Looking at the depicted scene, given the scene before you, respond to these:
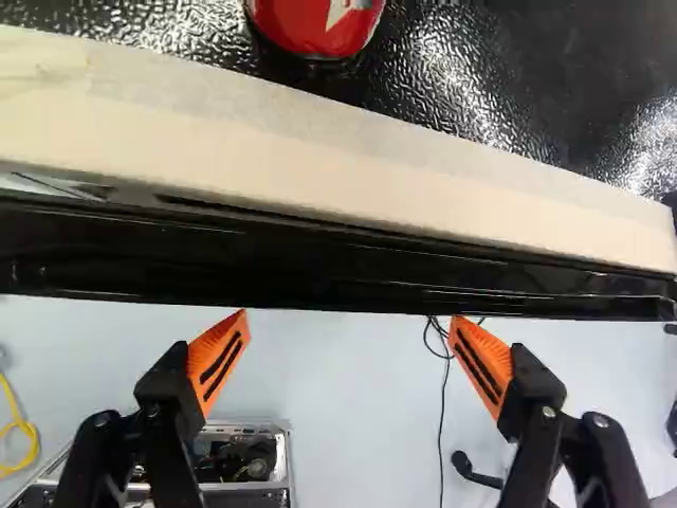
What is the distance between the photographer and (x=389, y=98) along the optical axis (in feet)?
0.431

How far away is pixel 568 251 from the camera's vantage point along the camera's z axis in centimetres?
15.6

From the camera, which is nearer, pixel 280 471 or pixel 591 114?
pixel 591 114

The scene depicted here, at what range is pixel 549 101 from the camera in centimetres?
15.8

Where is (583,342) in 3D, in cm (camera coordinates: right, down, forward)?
(122.5, 40.7, 129.9)

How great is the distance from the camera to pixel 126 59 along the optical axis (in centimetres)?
9.7

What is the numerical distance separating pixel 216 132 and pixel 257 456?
3.018 ft

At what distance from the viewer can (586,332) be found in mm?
1306

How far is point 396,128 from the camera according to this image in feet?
0.412

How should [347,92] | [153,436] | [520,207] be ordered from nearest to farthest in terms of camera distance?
[153,436], [347,92], [520,207]

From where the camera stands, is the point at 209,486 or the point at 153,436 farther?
the point at 209,486

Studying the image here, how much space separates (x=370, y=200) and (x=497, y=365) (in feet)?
0.340

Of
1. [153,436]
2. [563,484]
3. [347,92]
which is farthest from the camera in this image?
[563,484]

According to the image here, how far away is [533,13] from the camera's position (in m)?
0.156

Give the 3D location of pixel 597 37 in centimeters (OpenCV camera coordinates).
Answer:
(18.0, -16.4, 17.2)

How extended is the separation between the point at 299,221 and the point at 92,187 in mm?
82

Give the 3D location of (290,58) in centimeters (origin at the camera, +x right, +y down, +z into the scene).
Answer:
(-2.8, -9.8, 12.0)

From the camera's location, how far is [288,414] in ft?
2.918

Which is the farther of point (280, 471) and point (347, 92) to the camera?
point (280, 471)

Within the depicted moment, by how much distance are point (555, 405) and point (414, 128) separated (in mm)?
143

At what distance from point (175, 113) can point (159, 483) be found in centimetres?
13.4

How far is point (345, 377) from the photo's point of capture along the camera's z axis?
0.951 meters

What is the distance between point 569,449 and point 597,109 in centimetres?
21.3
